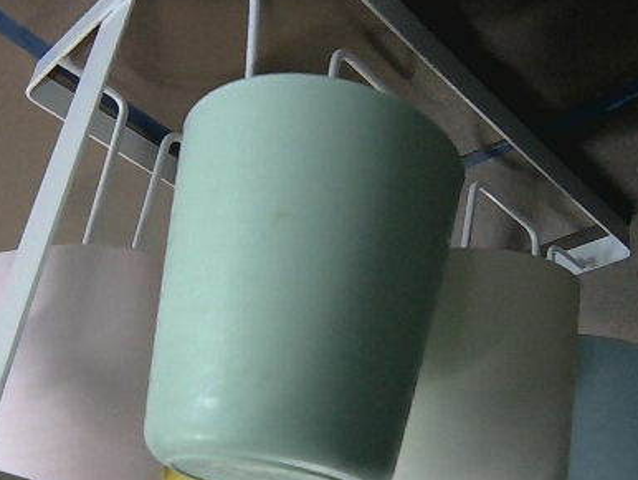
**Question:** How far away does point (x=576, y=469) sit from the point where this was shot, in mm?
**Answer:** 248mm, roughly.

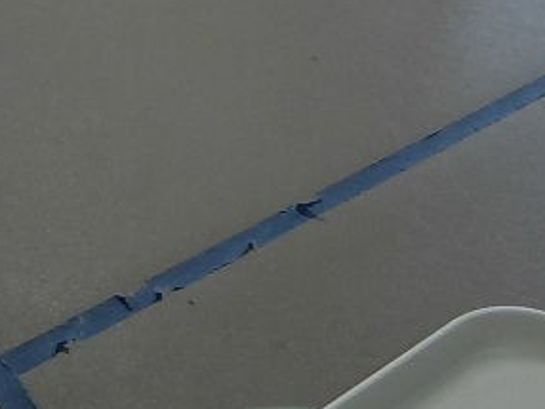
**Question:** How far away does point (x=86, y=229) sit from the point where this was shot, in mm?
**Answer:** 320mm, roughly.

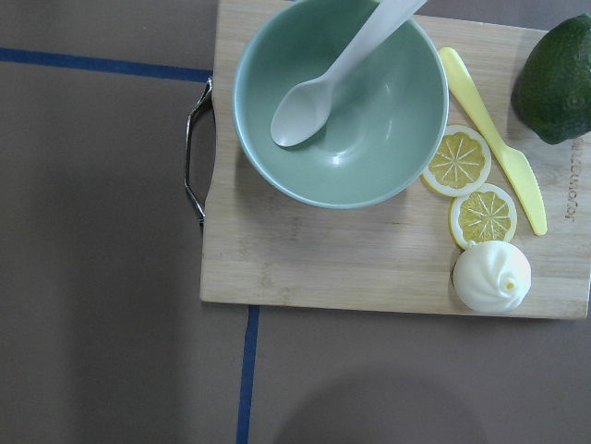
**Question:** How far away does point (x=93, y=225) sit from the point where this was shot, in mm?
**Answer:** 337mm, roughly.

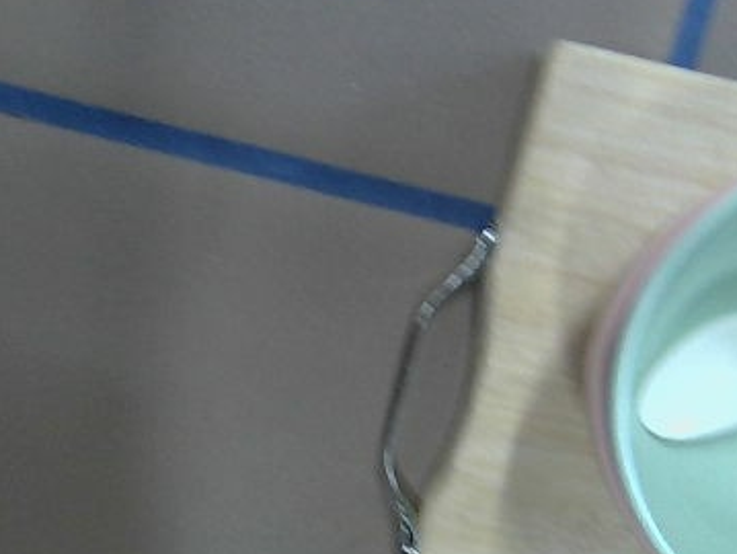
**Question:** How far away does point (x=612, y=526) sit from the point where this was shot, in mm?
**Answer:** 324mm, roughly.

